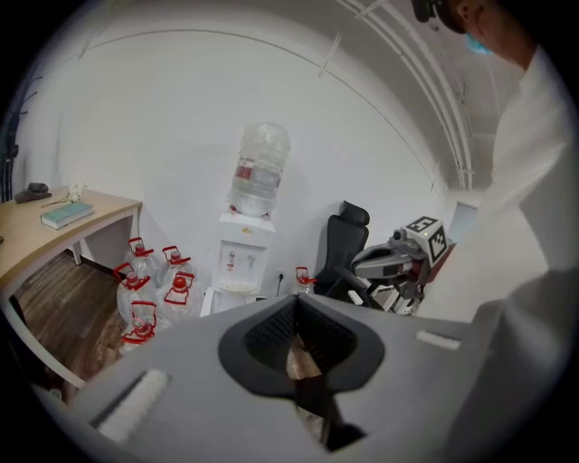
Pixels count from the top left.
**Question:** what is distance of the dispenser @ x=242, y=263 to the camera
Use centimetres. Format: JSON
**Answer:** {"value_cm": 74.7}

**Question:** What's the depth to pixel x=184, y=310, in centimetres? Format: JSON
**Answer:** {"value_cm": 50.2}

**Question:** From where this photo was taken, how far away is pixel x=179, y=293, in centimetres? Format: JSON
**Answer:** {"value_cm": 52.5}

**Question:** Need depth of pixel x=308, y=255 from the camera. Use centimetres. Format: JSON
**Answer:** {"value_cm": 121.0}

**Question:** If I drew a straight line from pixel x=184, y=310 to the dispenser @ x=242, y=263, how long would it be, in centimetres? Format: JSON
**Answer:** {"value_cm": 39.2}

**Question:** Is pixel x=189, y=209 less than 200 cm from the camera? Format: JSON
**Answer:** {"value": true}

